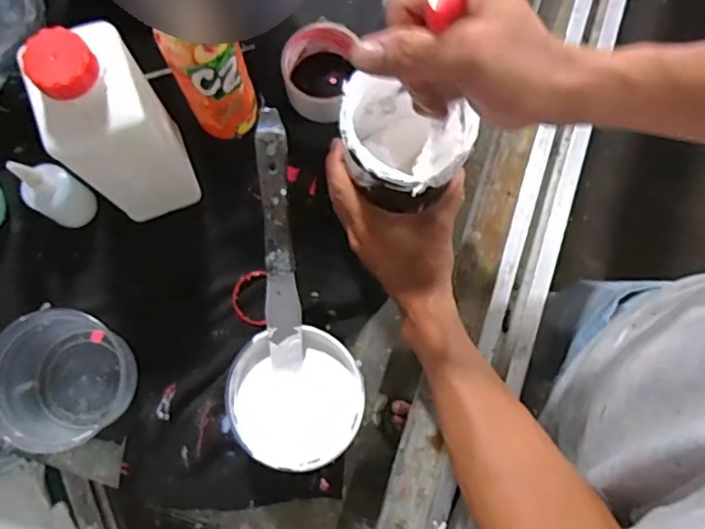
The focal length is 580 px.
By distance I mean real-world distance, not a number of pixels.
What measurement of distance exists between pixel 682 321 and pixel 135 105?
1.304ft

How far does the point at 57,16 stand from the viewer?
0.57m

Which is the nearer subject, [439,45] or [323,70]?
[439,45]

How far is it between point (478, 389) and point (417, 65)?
0.784 feet

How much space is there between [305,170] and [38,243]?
0.866 feet

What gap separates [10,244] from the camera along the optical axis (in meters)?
0.56

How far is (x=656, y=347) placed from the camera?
0.40 m

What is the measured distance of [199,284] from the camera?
55.8 cm

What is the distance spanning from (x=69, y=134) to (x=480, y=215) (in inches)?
14.64

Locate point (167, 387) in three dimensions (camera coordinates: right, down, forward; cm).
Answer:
(-17.1, 11.4, 53.9)

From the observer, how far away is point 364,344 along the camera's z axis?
0.55 metres

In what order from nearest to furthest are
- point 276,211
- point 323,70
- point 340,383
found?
1. point 276,211
2. point 340,383
3. point 323,70

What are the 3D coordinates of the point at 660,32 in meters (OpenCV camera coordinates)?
(0.822, -0.617, 1.551)

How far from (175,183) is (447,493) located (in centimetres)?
35.9

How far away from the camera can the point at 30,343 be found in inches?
21.12

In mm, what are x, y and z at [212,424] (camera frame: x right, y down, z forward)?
(-126, 144, 525)

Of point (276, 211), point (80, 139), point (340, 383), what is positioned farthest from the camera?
point (340, 383)

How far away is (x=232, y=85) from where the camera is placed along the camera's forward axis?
0.50m

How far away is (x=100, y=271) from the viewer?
552mm

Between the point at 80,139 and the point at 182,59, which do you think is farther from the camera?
the point at 182,59

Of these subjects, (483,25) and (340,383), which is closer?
(483,25)

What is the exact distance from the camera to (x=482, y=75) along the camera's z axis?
0.966ft

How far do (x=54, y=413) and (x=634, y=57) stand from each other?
53.1cm
